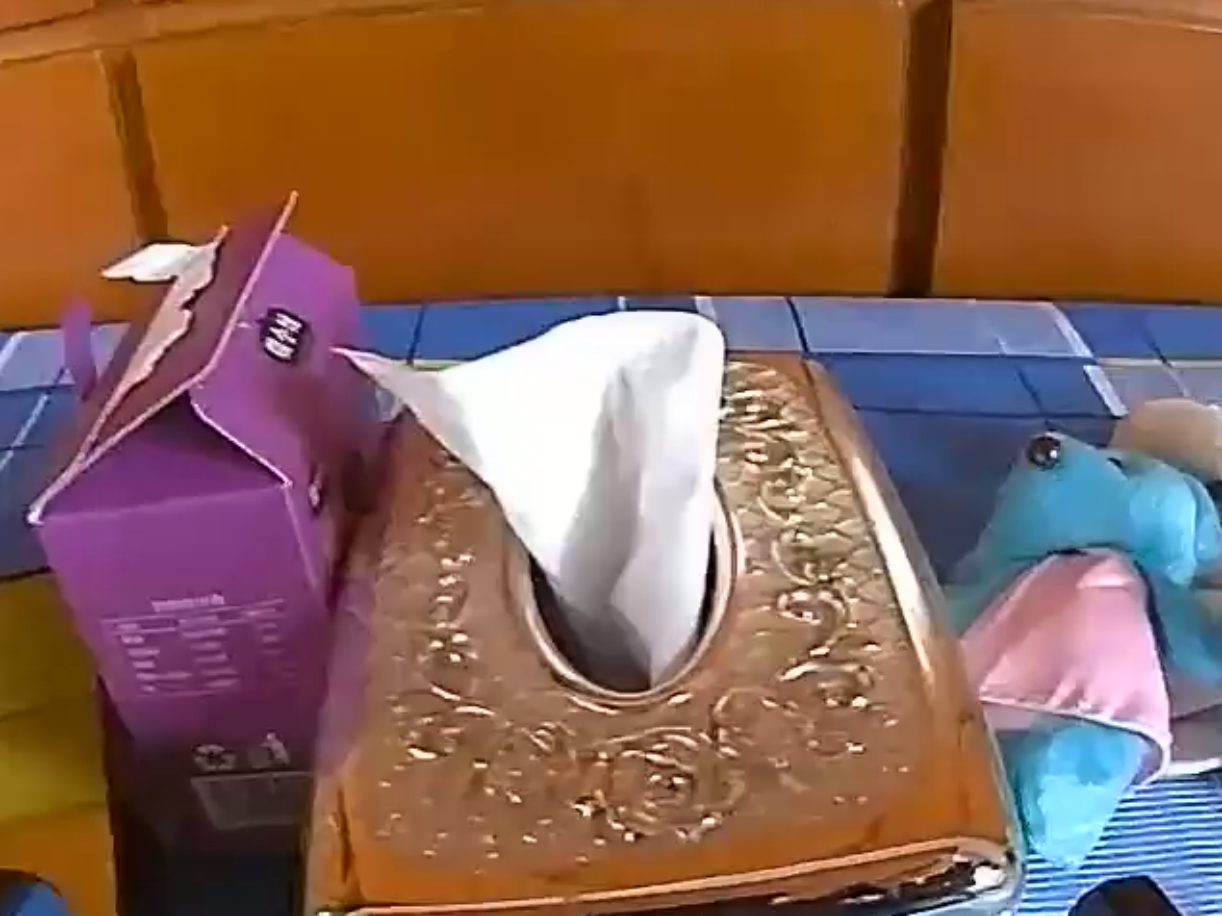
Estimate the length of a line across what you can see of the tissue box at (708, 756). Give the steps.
Real size ≈ 11.4 cm
Endpoints: (311, 838), (972, 703)
Size in pixels = √((972 − 311)² + (838 − 703)²) = 675 px
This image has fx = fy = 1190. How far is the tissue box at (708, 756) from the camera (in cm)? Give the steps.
Distance from the camera = focal length × real size / size in pixels = 1190 × 11.4 / 675 = 20.1 cm
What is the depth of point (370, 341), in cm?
53.3
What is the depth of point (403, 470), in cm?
26.9
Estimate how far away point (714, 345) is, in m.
0.229
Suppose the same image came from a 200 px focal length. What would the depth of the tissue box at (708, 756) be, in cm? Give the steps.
Distance from the camera = focal length × real size / size in pixels = 200 × 11.4 / 675 = 3.4 cm
